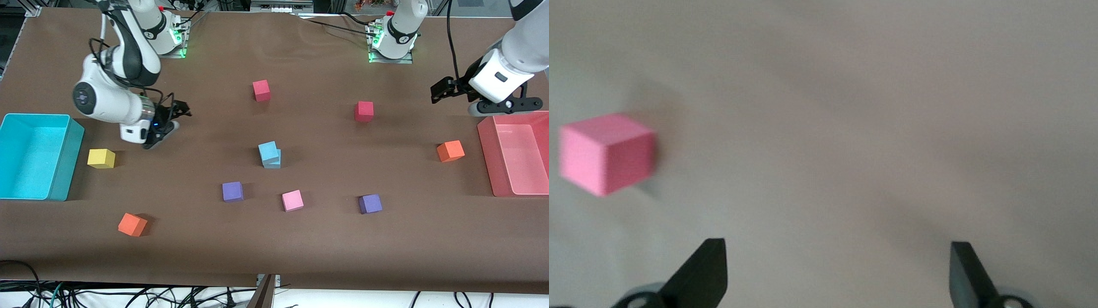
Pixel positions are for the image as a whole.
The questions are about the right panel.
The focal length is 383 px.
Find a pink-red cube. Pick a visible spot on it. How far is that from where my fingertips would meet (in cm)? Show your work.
Where the fingertips would meet: at (841, 249), depth ≈ 16.4 cm
Pink-red cube: at (607, 154), depth ≈ 37.9 cm
Ahead = object depth - fingertip depth = 37.9 - 16.4 = 21.5 cm
Right of the fingertips ≈ -24.9 cm
Down from the fingertips ≈ -1.6 cm
Straight-line distance = sqrt(ahead^2 + right^2 + down^2) = sqrt(21.5^2 + (-24.9)^2 + (-1.6)^2) = 32.9 cm
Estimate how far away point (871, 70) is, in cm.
31.6
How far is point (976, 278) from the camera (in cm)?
11.9
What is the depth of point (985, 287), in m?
0.114
